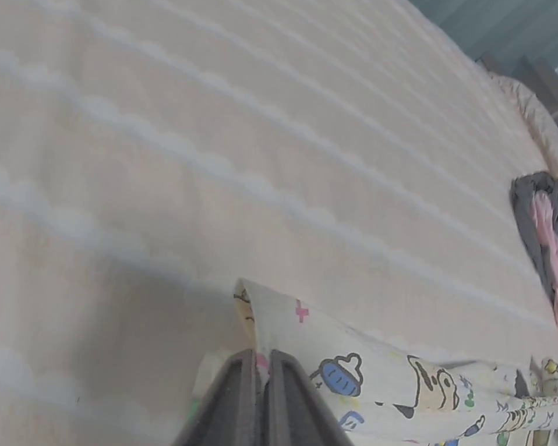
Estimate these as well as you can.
For the surface at (426, 126) versus the surface at (274, 127), closer to the camera is the surface at (274, 127).
The surface at (237, 51) has a depth from the camera of 0.259 meters.
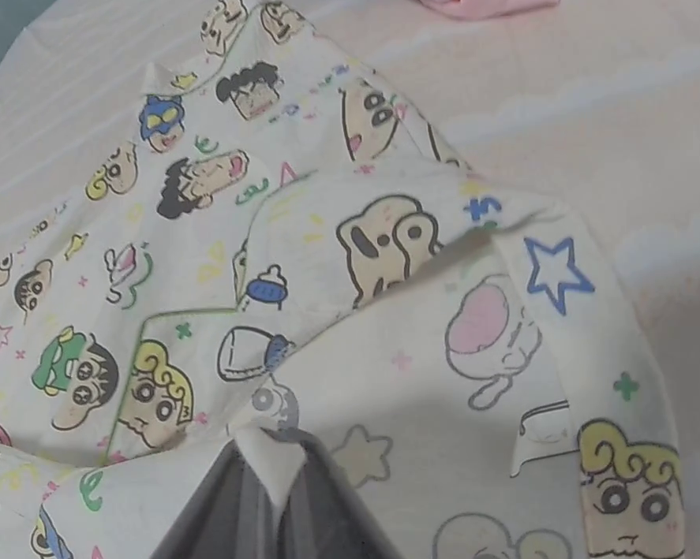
The surface at (226, 77) has a depth from the camera of 0.247 meters.
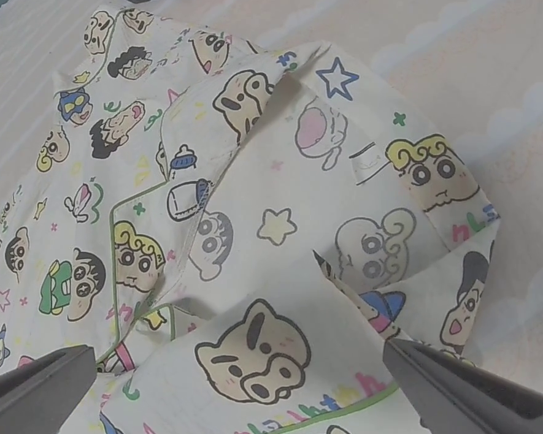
The surface at (291, 109) has a depth from the camera of 0.205 meters.
